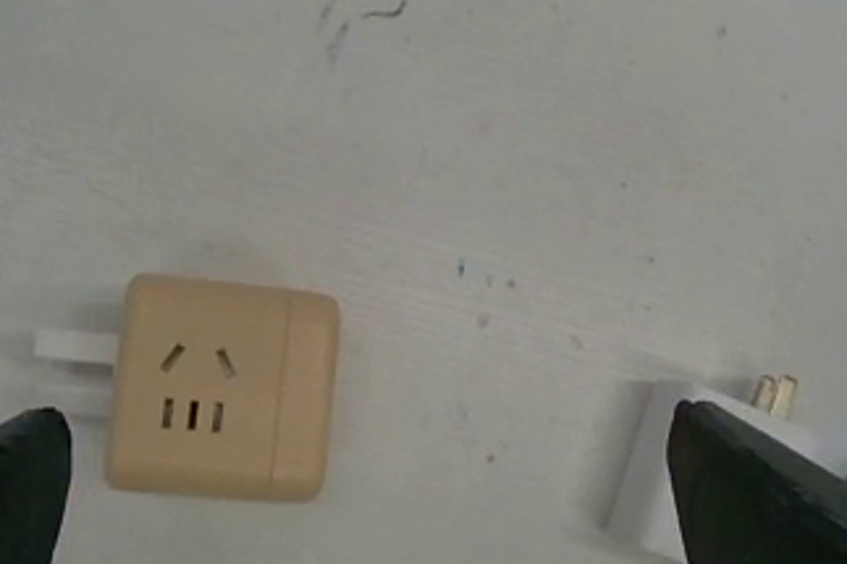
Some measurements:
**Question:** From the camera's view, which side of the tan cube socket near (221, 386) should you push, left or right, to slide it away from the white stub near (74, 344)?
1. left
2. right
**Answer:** 1

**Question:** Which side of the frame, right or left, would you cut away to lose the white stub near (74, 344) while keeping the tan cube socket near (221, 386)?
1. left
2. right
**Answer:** 1

